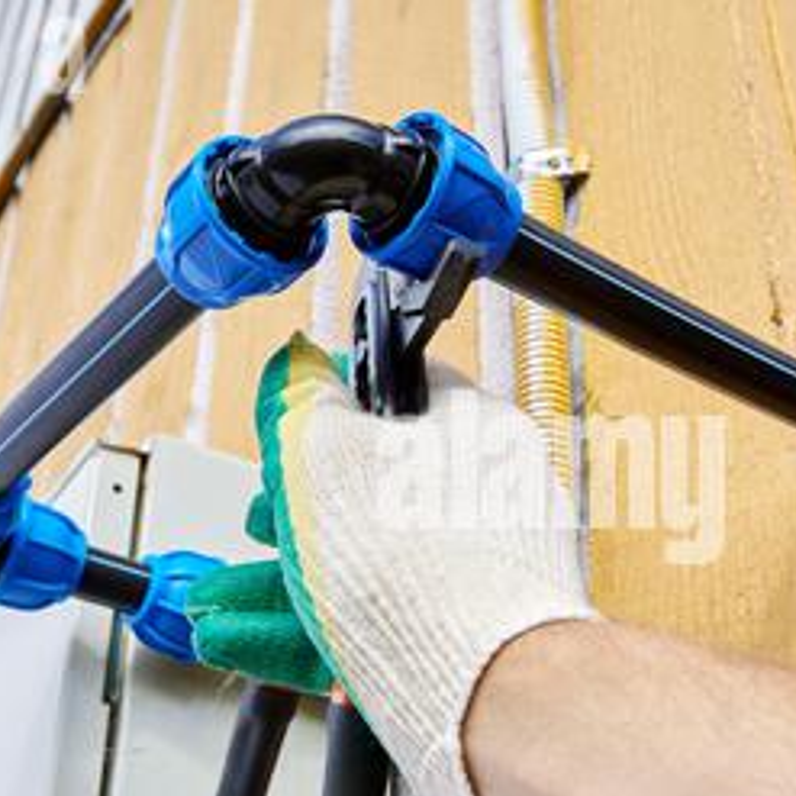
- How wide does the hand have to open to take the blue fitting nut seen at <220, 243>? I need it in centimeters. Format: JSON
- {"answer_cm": 5.5}
